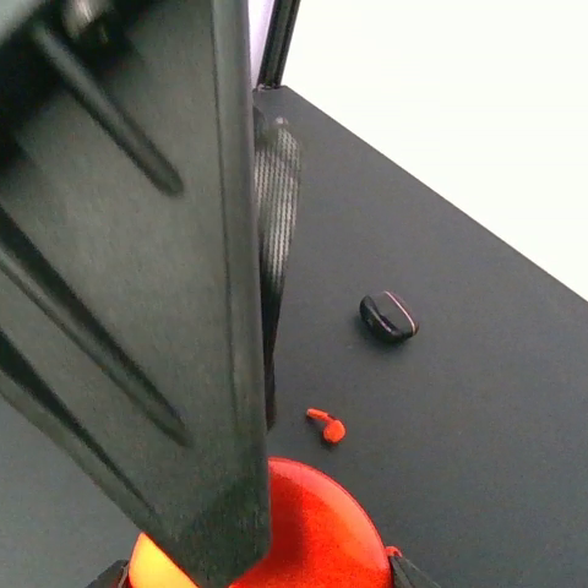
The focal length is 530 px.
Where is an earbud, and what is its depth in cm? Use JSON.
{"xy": [335, 431], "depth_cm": 39.1}
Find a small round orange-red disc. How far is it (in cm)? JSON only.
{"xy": [327, 551], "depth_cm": 9.2}
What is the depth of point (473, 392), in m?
0.457
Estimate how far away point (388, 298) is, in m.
0.491
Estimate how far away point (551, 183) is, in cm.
61.1
